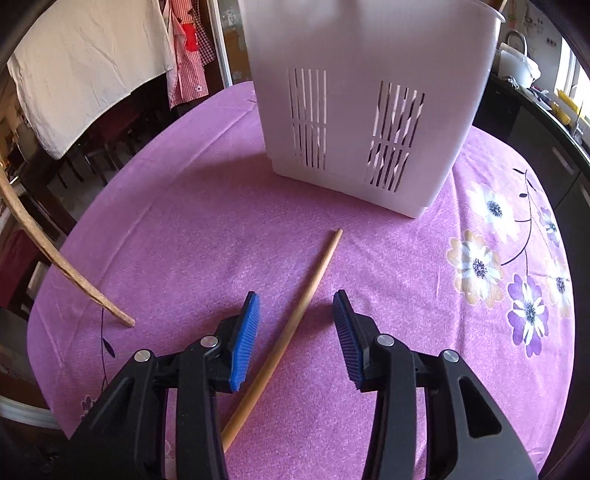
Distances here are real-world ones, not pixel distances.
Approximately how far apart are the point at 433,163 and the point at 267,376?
0.500ft

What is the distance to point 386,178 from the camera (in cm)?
13.9

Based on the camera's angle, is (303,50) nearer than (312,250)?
Yes

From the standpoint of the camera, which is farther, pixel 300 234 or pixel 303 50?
pixel 300 234

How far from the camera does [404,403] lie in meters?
0.045

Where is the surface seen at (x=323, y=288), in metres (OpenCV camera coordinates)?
(0.018, 0.026, 0.133)

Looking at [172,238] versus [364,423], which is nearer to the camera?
[364,423]

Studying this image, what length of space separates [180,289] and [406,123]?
0.562 feet

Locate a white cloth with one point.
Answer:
(81, 62)

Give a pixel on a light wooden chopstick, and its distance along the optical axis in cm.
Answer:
(295, 321), 12.1 cm

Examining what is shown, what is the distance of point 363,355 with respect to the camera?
0.230 feet

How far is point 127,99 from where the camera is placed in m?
1.036

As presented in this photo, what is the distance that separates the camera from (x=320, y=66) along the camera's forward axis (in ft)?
0.307

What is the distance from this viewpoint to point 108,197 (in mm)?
204

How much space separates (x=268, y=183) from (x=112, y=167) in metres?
2.245

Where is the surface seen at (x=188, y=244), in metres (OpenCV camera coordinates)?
(-0.078, 0.000, 0.157)

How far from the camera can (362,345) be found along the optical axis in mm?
74

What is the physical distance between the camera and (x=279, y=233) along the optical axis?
0.514 feet

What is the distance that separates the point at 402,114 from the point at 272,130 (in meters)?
0.091
